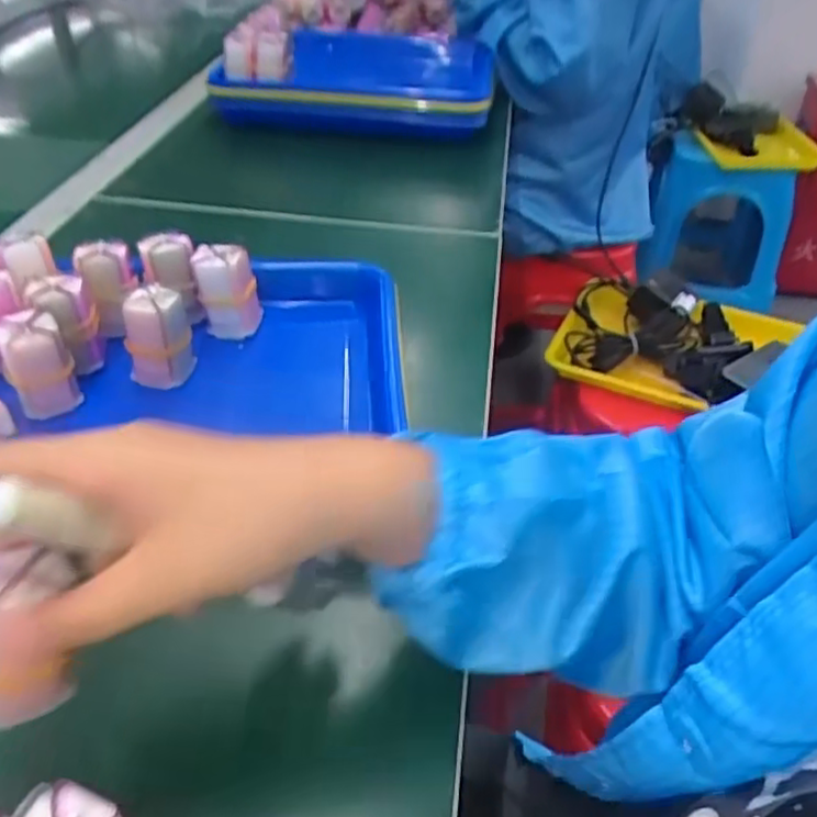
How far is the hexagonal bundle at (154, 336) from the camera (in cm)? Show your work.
Edge pixels: (147, 284), (170, 389)
Actual size ~ 6.6 cm
Size in the image = sqrt((170 - 147)**2 + (389 - 284)**2) = 107 px
Focal length ~ 730 px
Depth = focal length * actual size / size in the image = 730 * 6.6 / 107 = 45.0 cm
